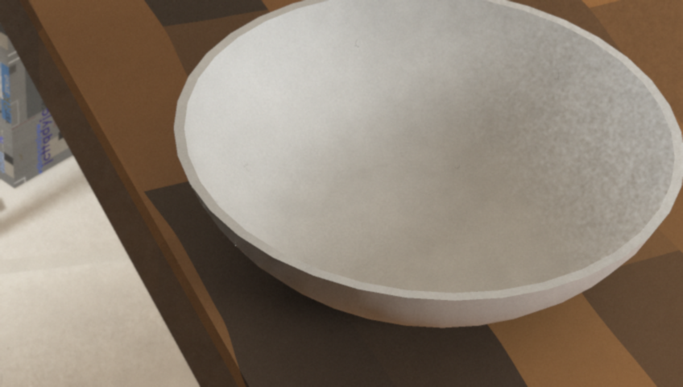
Query: Find the real distance, not the image one, between the bowl at 428,156 and the spot at pixel 69,89. Measure in mm. No need to be exact. Use a full sentence.
Result: The Euclidean distance from the bowl at 428,156 to the spot at pixel 69,89 measures 120mm.
Query: Estimate the real-world distance between the spot at pixel 550,38 and the spot at pixel 416,56. Measure in mm. No need to be exact. Use a full sentence.
Result: In the real scene, the spot at pixel 550,38 and the spot at pixel 416,56 are separated by 43mm, point to point.
Query: What depth would a depth sensor at the camera report for the spot at pixel 69,89 in mm? No need to be exact. Use a full sentence.
Result: The camera sees the spot at pixel 69,89 at a depth of 726mm.
